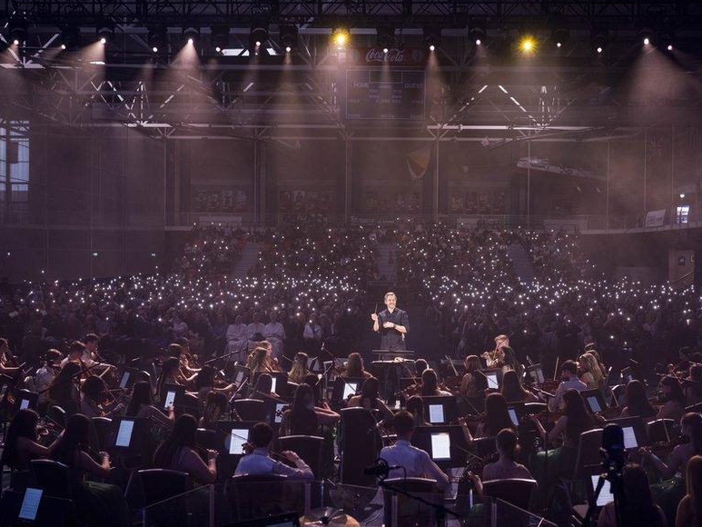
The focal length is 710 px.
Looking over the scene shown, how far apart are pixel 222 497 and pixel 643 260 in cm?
3126

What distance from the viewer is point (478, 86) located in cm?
2132

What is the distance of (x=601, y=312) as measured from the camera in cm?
1713

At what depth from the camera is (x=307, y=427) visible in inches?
311

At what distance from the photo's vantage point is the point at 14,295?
67.3 feet

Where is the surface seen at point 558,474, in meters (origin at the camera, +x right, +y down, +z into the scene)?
(2.14, 2.18, 7.22)

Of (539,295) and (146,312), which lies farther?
(539,295)

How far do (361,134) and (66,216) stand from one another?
50.2ft

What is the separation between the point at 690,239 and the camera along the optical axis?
1079 inches

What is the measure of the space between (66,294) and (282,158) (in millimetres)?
19173

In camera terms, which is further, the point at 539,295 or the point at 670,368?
the point at 539,295

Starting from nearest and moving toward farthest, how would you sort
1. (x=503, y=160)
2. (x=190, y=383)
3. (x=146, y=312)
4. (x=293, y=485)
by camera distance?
(x=293, y=485) → (x=190, y=383) → (x=146, y=312) → (x=503, y=160)

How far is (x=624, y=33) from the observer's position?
21.7m

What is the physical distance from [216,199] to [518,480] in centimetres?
3460

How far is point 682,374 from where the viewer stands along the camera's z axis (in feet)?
35.4

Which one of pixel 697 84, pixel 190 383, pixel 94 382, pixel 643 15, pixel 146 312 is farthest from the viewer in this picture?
pixel 697 84

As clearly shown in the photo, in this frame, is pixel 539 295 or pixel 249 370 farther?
pixel 539 295

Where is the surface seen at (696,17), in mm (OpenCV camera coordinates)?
(6598, -4700, 13326)

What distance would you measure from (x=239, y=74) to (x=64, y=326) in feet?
27.7

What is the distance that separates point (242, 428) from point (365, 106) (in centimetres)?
1010

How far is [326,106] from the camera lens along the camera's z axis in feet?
77.7

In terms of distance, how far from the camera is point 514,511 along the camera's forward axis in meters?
5.30

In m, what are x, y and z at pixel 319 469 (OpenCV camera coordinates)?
(-0.31, 2.04, 7.07)
